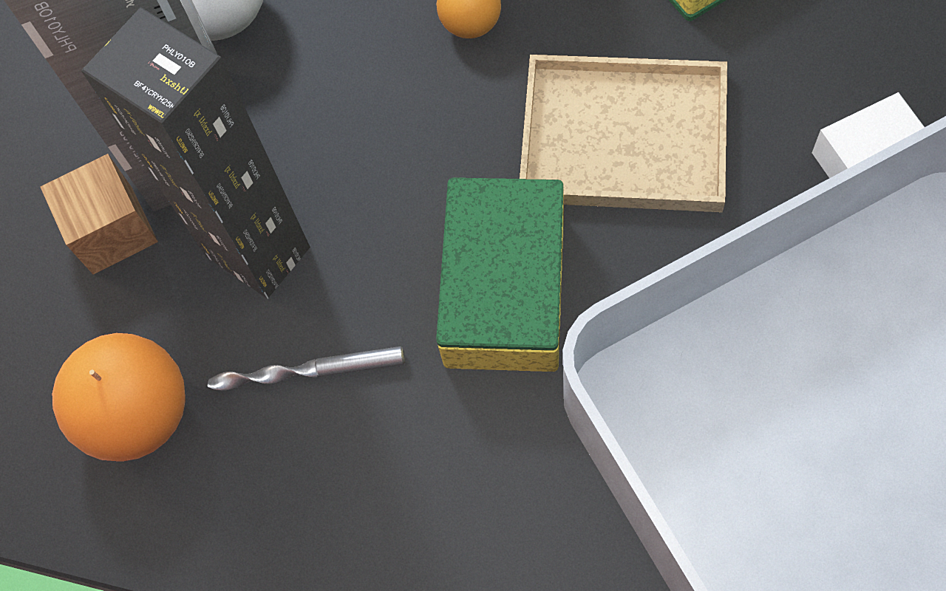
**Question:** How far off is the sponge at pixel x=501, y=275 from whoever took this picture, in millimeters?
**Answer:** 640 millimeters

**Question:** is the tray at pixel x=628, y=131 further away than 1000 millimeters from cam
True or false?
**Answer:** false

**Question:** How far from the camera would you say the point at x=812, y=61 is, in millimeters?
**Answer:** 722 millimeters

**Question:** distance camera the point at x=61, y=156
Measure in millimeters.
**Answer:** 734 millimeters

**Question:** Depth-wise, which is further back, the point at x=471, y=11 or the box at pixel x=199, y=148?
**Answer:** the point at x=471, y=11

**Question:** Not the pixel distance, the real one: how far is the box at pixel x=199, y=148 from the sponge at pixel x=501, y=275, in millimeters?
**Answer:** 175 millimeters

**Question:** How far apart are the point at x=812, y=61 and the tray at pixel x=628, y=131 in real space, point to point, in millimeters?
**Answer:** 118 millimeters

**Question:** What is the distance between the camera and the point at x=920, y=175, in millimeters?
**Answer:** 680 millimeters

